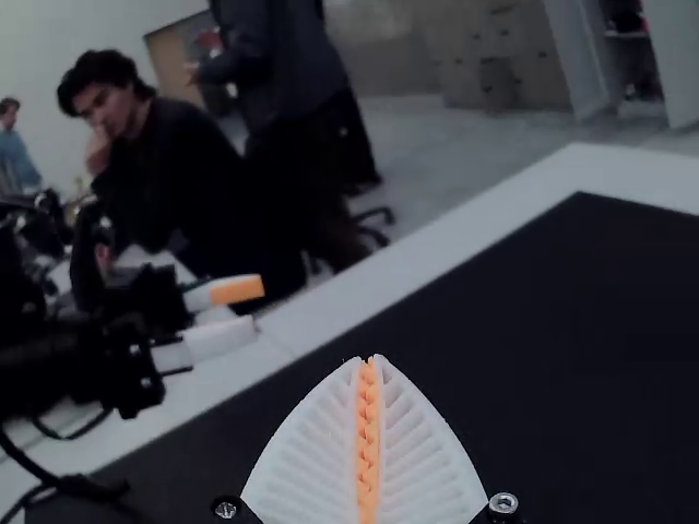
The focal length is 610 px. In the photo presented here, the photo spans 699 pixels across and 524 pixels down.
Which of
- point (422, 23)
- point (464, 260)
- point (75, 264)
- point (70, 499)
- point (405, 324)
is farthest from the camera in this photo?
point (422, 23)

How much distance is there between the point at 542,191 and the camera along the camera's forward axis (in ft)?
3.345

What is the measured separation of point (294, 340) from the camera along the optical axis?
835mm

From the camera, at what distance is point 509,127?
4295mm

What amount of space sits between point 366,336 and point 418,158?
11.860 feet

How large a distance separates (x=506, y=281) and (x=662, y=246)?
0.747 ft

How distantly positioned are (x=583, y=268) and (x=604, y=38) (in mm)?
3636

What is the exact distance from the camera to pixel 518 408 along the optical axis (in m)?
0.551

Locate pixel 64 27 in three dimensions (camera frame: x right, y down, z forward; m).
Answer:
(-2.972, -2.497, 4.941)

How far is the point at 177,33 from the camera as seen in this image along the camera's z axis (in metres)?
6.410

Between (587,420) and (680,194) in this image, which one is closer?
(587,420)

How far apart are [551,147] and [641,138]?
631 millimetres

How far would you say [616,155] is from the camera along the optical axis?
1.068 metres

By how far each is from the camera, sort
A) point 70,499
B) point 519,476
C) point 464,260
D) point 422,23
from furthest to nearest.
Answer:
1. point 422,23
2. point 464,260
3. point 70,499
4. point 519,476

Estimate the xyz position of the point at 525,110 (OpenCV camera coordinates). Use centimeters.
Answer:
(136.0, -131.2, 456.3)

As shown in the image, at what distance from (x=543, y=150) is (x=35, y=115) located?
4.454 meters

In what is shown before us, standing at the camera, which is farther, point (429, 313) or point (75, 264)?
point (429, 313)

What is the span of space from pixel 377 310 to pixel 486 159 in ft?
10.430

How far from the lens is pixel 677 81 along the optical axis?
9.617 feet

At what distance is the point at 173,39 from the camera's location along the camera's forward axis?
640.9 centimetres

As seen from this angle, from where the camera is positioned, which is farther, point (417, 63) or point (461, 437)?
point (417, 63)

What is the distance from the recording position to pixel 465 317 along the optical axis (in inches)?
28.98

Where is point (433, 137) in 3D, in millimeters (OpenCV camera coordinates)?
(602, -1086, 4697)
